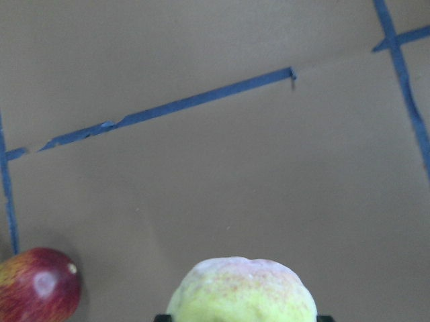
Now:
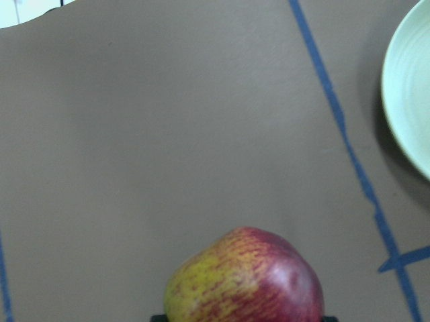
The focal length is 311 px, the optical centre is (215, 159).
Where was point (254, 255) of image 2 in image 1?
moved
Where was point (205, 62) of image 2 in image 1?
out of view
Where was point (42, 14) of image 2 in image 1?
out of view
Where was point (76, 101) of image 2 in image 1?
out of view
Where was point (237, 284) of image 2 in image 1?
moved
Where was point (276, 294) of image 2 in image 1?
moved
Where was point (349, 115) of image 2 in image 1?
out of view
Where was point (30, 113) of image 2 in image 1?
out of view
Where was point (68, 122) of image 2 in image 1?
out of view
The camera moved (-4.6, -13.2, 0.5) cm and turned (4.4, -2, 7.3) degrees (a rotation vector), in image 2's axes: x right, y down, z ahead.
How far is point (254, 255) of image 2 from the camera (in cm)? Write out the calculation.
Match in image 1: it moved, so can't triangulate
Estimated depth ≈ 15.6 cm
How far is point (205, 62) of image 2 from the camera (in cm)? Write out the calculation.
Match in image 1: out of view, so can't triangulate
Estimated depth ≈ 34.9 cm
